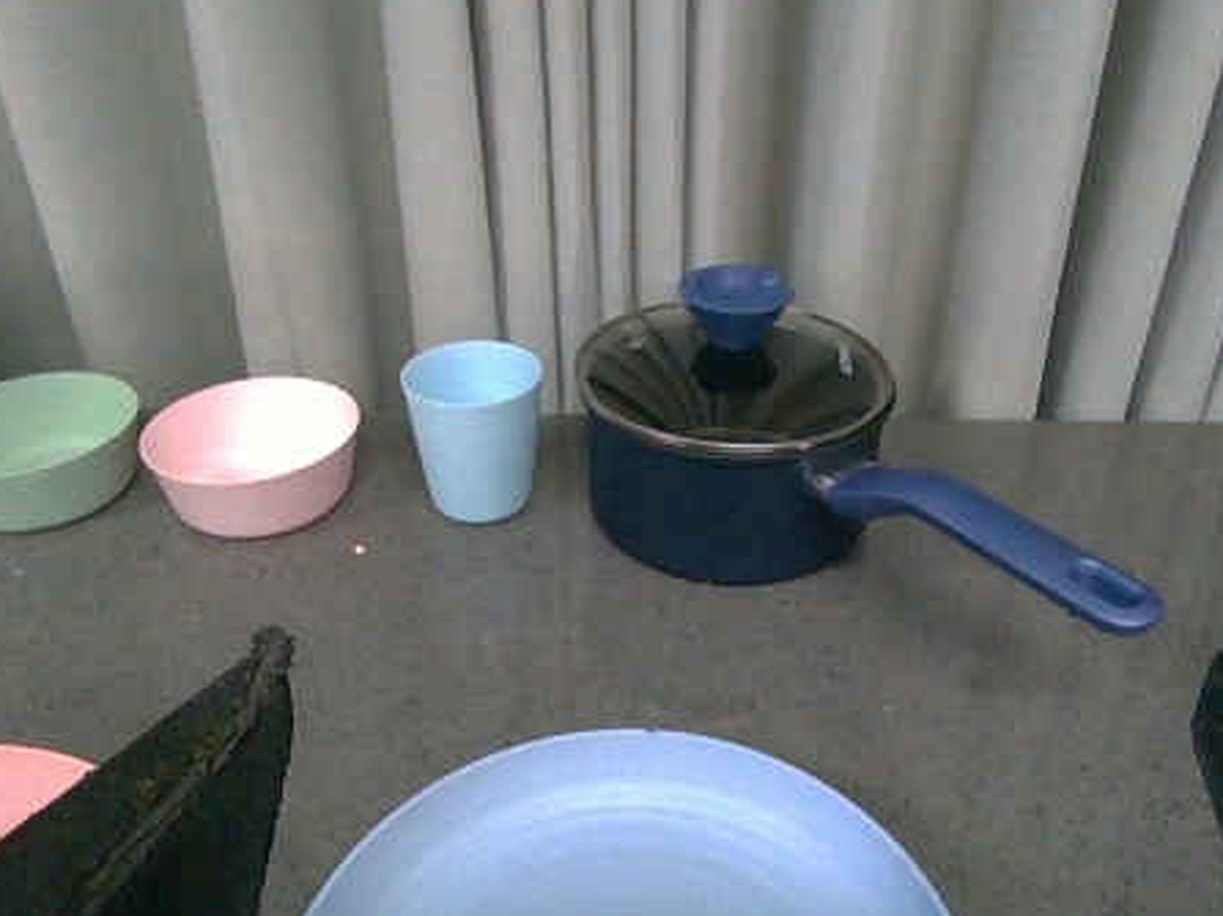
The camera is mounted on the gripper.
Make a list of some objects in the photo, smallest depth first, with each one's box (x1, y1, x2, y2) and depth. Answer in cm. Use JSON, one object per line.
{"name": "dark blue saucepan", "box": [576, 266, 1165, 634], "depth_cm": 54.1}
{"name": "light blue cup", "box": [400, 340, 543, 524], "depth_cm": 57.6}
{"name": "pink bowl", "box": [140, 376, 362, 538], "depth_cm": 67.5}

